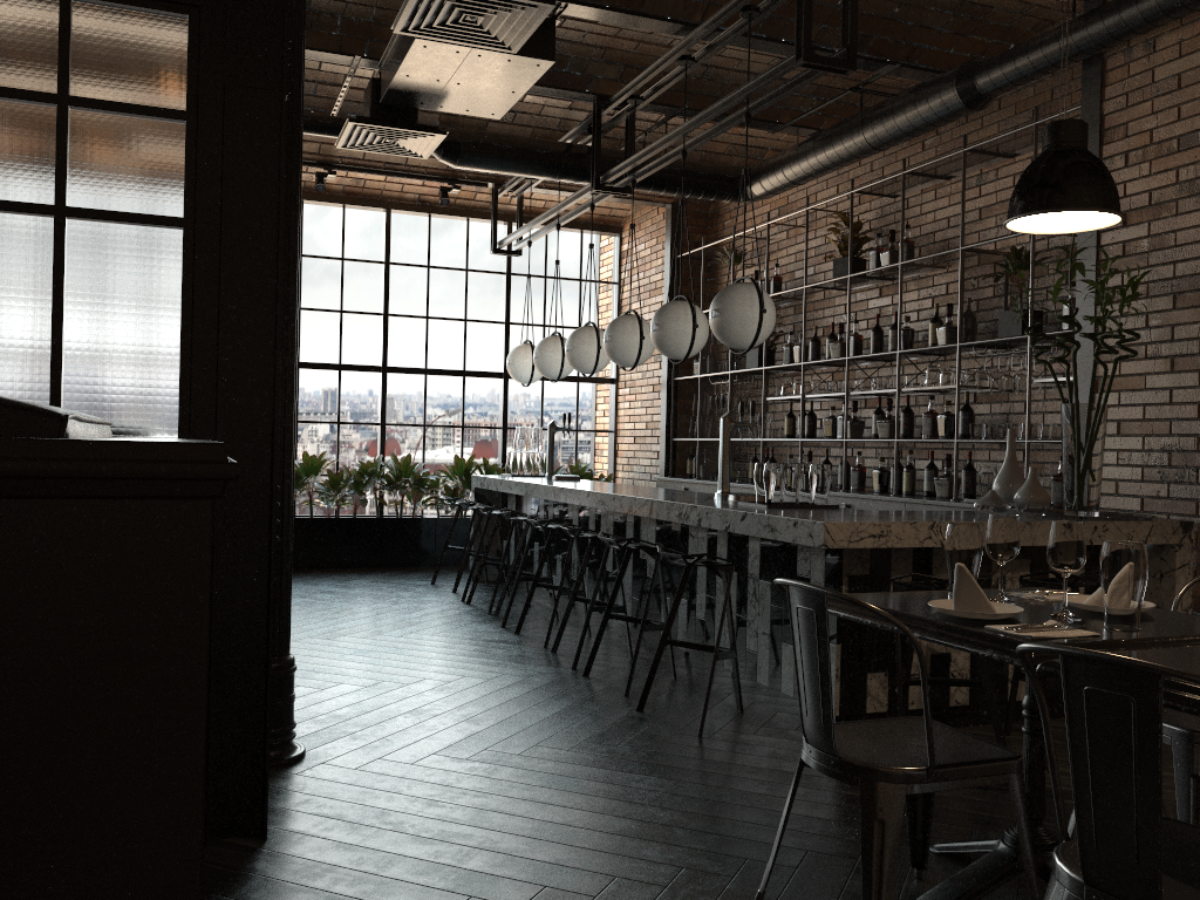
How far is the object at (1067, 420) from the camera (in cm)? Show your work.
Endpoints: (1066, 400), (1066, 446)
True size ≈ 24.7 cm
Size in pixels = 446 - 400 = 46 px
Focal length ≈ 1040 px
Distance = focal length * true size / size in pixels = 1040 * 24.7 / 46 = 558.4 cm
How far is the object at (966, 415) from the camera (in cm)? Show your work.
Endpoints: (967, 391), (967, 439)
True size ≈ 28.7 cm
Size in pixels = 439 - 391 = 48 px
Distance = focal length * true size / size in pixels = 1040 * 28.7 / 48 = 621.8 cm
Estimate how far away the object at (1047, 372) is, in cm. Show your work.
Endpoints: (1038, 352), (1043, 392)
True size ≈ 22.2 cm
Size in pixels = sqrt((1043 - 1038)^2 + (392 - 352)^2) = 40 px
Distance = focal length * true size / size in pixels = 1040 * 22.2 / 40 = 577.2 cm
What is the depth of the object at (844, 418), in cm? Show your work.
Endpoints: (843, 402), (842, 438)
True size ≈ 26.4 cm
Size in pixels = sqrt((843 - 842)^2 + (438 - 402)^2) = 36 px
Distance = focal length * true size / size in pixels = 1040 * 26.4 / 36 = 762.7 cm
